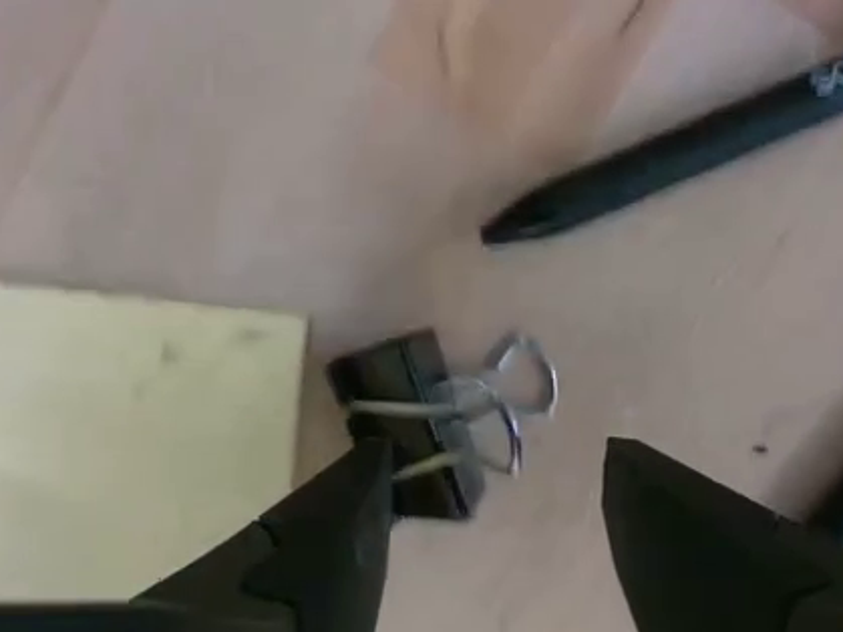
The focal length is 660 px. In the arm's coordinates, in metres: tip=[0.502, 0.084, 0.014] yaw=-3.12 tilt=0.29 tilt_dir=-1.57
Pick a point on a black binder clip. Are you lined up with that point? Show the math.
Black binder clip: pixel (419, 427)
Where the gripper would land: (501, 449)
Offset right in the picture ≈ -0.016 m
Offset up in the picture ≈ 0.006 m
Picture right, in the arm's axes = (cos(yaw), sin(yaw)) = (cos(-3.12), sin(-3.12)) = (-1.000, -0.022)
Picture up, in the arm's axes = (-sin(yaw), cos(yaw)) = (0.022, -1.000)
Move = offset right * picture right + offset up * picture up = -0.016 * (-1.000, -0.022) + 0.006 * (0.022, -1.000) = (0.016, -0.006) m
Target = tip + move = (0.502, 0.084) + (0.016, -0.006) = (0.518, 0.078) m
Length of the move = sqrt(0.016^2 + (-0.006)^2) = 0.017 m
Lined up (within 0.02 m)? 0.017 < 0.02, so yes
